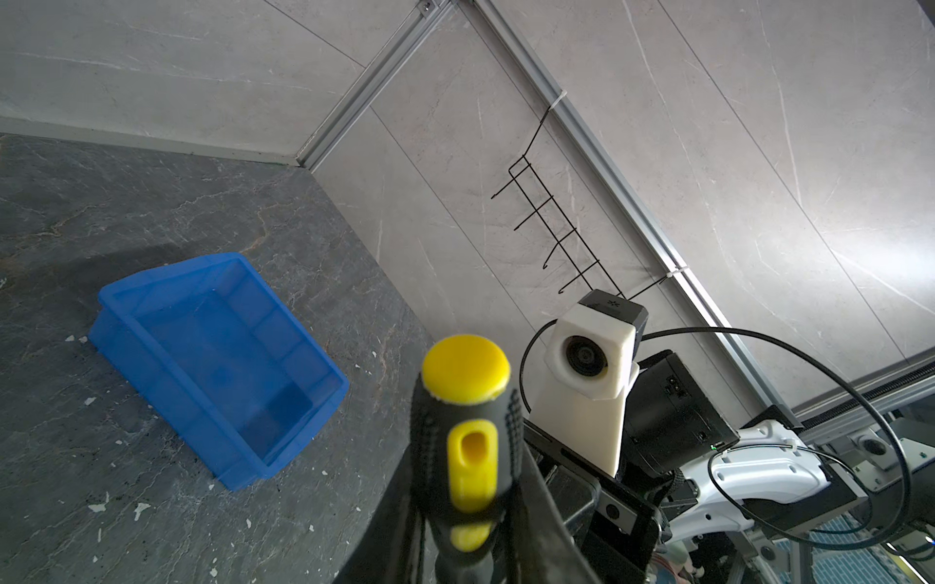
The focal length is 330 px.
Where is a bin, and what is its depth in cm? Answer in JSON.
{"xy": [127, 303], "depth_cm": 28.8}
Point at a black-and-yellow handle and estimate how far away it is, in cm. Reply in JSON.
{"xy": [468, 429], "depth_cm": 6.2}
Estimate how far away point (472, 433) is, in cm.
6.3
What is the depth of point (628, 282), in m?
0.68
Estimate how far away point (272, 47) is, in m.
0.49
